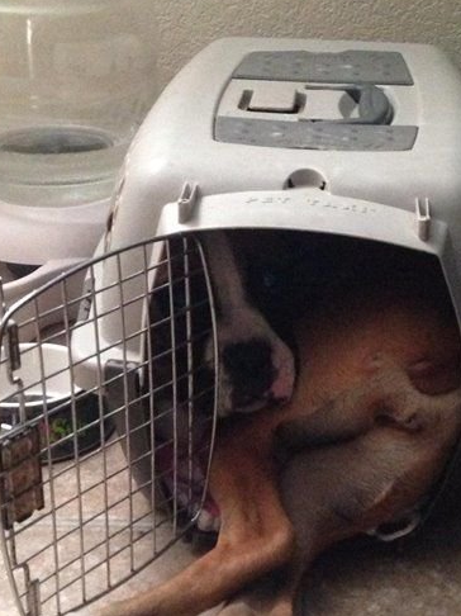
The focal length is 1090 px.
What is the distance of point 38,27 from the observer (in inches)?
66.2

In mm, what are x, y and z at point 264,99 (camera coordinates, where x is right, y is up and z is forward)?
(36, 219, 1171)

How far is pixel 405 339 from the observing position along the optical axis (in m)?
1.08

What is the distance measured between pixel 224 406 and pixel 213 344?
7 cm

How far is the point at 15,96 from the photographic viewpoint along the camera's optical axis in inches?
67.8

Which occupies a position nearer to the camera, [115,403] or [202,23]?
[115,403]

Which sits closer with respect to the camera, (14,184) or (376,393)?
(376,393)

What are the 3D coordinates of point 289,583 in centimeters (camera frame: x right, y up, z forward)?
(5, -25, 96)

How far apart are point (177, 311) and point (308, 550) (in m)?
0.26

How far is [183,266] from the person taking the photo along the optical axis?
1042mm

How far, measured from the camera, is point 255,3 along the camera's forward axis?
5.59 ft

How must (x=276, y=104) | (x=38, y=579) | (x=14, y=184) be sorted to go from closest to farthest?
(x=38, y=579) → (x=276, y=104) → (x=14, y=184)

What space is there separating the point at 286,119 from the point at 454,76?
0.92ft

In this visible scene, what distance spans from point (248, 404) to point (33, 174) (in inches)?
26.7

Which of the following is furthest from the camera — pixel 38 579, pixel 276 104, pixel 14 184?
pixel 14 184

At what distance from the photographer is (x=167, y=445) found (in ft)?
3.50

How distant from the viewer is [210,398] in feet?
3.59

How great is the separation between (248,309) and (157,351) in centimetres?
10

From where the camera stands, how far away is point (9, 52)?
169 cm

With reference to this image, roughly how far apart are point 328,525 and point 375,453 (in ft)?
0.27

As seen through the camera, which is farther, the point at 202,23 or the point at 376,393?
the point at 202,23

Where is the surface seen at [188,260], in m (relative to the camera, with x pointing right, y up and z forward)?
(-0.04, 0.04, 1.03)

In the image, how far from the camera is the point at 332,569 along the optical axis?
42.3 inches
